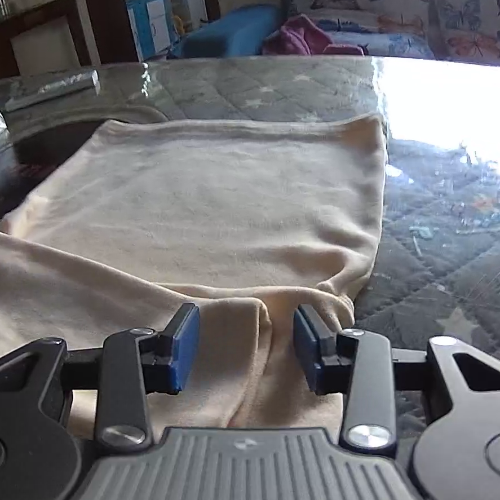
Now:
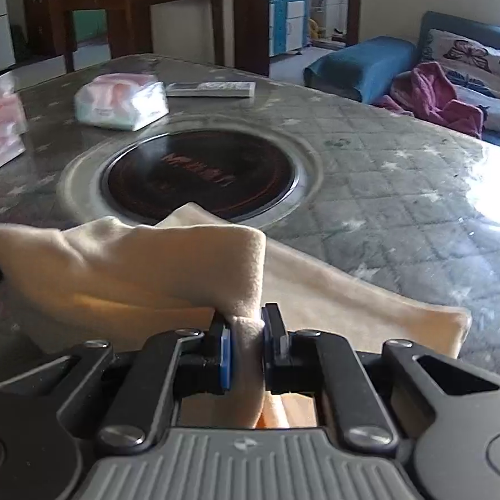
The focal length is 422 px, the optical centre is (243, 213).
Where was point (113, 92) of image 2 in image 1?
out of view
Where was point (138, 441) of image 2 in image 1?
on the gripper
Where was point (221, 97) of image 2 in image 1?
[63, 95]
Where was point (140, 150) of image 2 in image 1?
out of view
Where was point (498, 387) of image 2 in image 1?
on the gripper
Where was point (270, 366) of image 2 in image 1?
on the gripper
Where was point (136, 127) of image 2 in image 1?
out of view
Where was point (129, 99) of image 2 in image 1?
out of view
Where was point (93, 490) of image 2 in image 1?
on the gripper
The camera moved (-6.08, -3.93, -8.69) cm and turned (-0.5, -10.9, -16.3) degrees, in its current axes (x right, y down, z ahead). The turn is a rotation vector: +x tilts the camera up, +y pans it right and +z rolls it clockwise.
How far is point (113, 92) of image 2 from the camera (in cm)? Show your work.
In image 1: out of view, so can't triangulate
Estimated depth ≈ 58.7 cm
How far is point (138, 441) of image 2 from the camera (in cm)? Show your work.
In image 1: it moves with the camera, so can't triangulate
Estimated depth ≈ 5.5 cm
